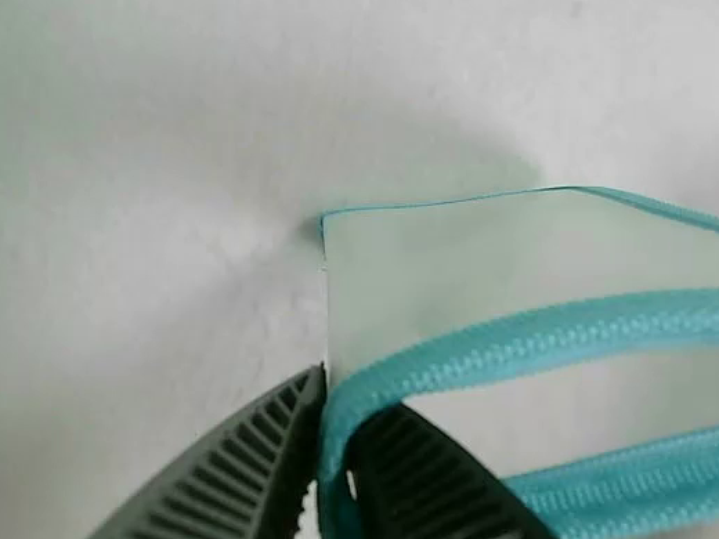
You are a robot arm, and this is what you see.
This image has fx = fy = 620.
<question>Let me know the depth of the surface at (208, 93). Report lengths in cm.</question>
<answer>~29.2 cm</answer>
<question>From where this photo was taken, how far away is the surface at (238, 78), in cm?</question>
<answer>~29.4 cm</answer>
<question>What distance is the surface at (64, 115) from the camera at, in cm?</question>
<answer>~28.8 cm</answer>
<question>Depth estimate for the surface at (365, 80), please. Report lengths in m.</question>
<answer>~0.297 m</answer>
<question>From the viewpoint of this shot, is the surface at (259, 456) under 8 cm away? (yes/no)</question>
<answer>No</answer>
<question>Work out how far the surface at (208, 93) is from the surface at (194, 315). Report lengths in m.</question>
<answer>~0.104 m</answer>
